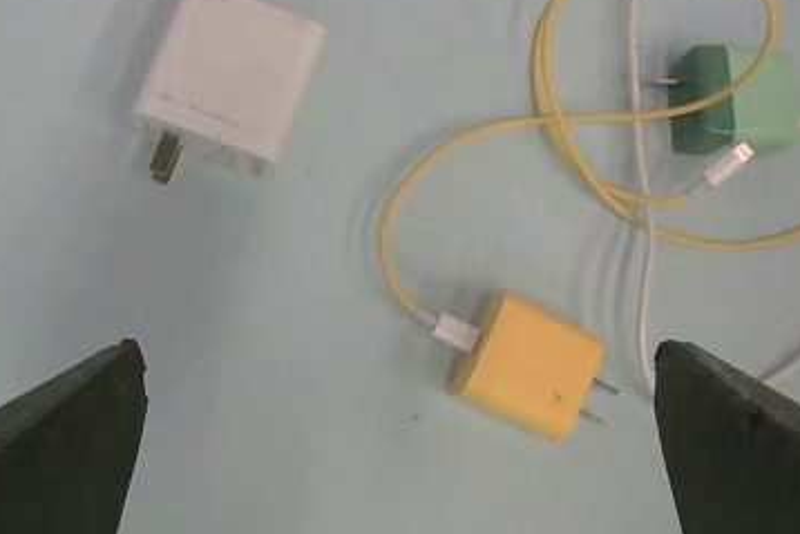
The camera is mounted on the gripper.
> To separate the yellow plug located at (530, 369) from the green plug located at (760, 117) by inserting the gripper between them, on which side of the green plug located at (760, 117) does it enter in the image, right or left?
Left
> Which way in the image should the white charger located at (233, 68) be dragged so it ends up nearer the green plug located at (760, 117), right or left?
Right
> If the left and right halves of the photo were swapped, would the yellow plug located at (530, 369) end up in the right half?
No
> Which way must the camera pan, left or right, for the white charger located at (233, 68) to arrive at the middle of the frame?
Left
